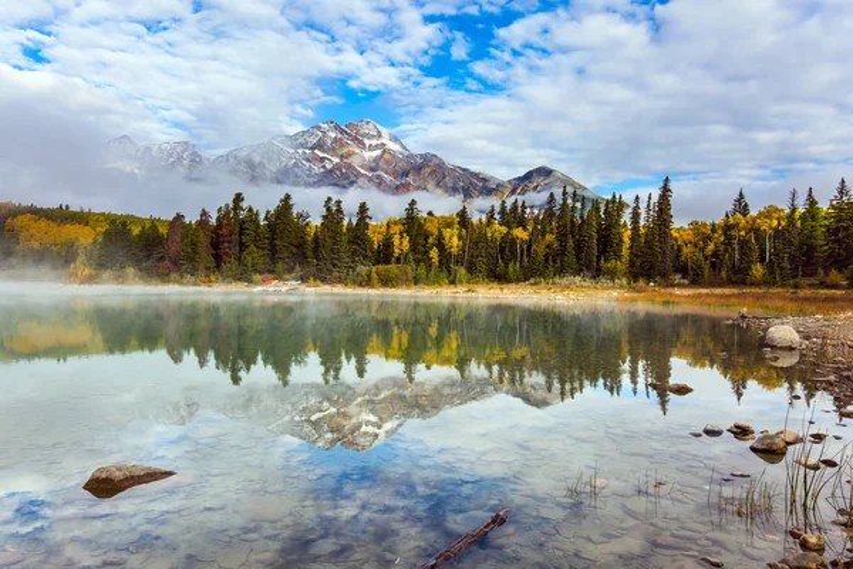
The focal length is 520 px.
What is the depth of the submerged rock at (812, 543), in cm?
575.8
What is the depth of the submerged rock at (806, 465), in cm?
807.4
